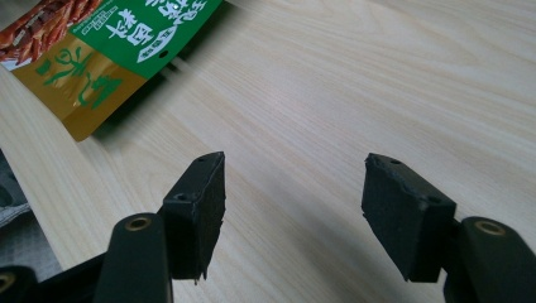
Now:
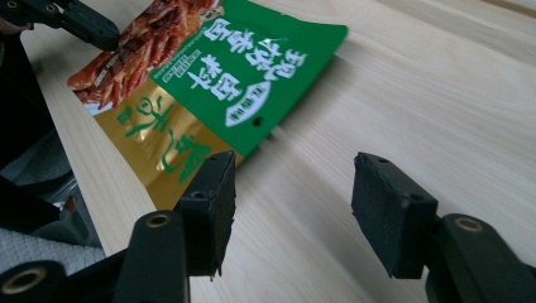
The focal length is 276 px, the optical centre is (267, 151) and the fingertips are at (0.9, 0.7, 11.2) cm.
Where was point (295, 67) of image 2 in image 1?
[197, 12]
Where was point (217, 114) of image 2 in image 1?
[131, 56]
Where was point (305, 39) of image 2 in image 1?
out of view
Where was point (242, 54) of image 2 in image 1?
[155, 7]
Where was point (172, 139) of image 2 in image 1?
[89, 80]
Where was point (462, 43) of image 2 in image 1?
out of view
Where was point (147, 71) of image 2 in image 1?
[66, 27]
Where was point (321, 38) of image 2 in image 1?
out of view
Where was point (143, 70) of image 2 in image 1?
[62, 26]
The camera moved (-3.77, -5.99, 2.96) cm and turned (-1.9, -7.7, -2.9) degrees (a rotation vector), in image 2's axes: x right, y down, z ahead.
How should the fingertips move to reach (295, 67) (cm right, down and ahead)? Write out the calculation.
Match in image 1: (197, 12)
Lens distortion: small
Corrected for the turn = (197, 12) rotated by (1.9, 7.7, 2.9) degrees = (242, 1)
Parallax in y = 1 - 67 = -66 px
Pixels from centre = 1 - 151 = -150 px
Depth = (focal length × move down - pixels from centre × move ahead) / parallax = (276 × (-5.99) - (-150) × 2.96) / (-66) = (-1653.24 - (-444)) / (-66) = -1209.24 / (-66) = 18.3 cm
Right of the camera = (x - centre x) × depth / focal length = (295 - 267) × 18.3 / 276 = 1.9 cm
Down from the camera = (y - centre y) × depth / focal length = (67 - 151) × 18.3 / 276 = -5.6 cm
Offset = (right, down, depth) - fingertips = (1.9, -5.6, 18.3) - (0.9, 0.7, 11.2) = (1.0, -6.3, 7.1) cm
Between the fingers? no
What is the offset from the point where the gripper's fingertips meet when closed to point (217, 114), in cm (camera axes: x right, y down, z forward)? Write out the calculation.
Match in image 1: (131, 56)
Lens distortion: small
Corrected for the turn = (131, 56) rotated by (1.9, 7.7, 2.9) degrees = (178, 45)
Parallax in y = 45 - 114 = -69 px
Pixels from centre = 45 - 151 = -106 px
Depth = (focal length × move down - pixels from centre × move ahead) / parallax = (276 × (-5.99) - (-106) × 2.96) / (-69) = (-1653.24 - (-313.76)) / (-69) = -1339.48 / (-69) = 19.4 cm
Right of the camera = (x - centre x) × depth / focal length = (217 - 267) × 19.4 / 276 = -3.5 cm
Down from the camera = (y - centre y) × depth / focal length = (114 - 151) × 19.4 / 276 = -2.6 cm
Offset = (right, down, depth) - fingertips = (-3.5, -2.6, 19.4) - (0.9, 0.7, 11.2) = (-4.4, -3.3, 8.2) cm
Between the fingers? no
